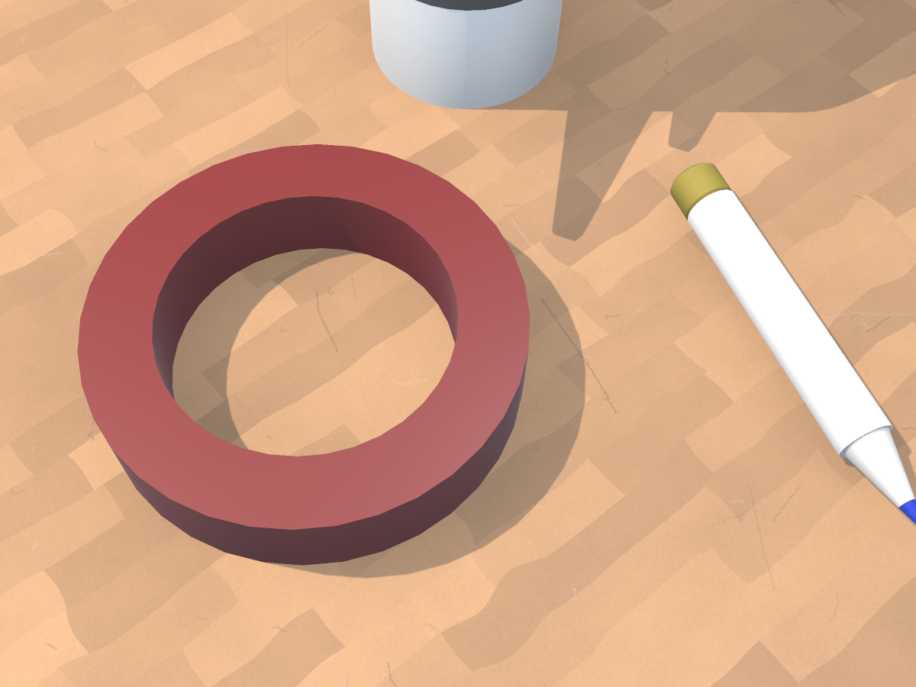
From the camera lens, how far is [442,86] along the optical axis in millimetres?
334

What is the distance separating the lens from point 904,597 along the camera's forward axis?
0.265 metres

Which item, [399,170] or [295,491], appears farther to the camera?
[399,170]

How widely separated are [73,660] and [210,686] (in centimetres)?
3.3

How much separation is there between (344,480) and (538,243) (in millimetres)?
101

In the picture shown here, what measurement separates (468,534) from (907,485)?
0.108 metres

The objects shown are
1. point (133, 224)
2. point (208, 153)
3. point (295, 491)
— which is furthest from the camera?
point (208, 153)

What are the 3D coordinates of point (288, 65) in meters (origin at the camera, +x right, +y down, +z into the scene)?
(-0.054, -0.089, 0.350)

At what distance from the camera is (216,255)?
0.973ft

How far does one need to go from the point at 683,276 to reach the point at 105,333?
0.157 meters

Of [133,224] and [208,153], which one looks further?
[208,153]

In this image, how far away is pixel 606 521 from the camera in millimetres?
273

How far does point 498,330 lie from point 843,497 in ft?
0.319

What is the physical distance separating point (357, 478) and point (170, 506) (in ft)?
0.146

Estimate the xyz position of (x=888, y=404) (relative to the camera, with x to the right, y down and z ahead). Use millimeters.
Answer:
(114, 16, 291)

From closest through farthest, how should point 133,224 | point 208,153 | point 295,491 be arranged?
point 295,491, point 133,224, point 208,153

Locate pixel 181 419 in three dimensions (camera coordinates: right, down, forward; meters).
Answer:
(-0.065, 0.018, 0.259)

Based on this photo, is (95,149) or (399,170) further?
(95,149)

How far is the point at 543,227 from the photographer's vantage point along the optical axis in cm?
31.9

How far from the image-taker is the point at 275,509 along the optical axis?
0.248m

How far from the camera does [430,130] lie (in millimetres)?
337

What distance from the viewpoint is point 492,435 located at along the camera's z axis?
0.261 metres

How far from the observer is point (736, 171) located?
13.02 inches
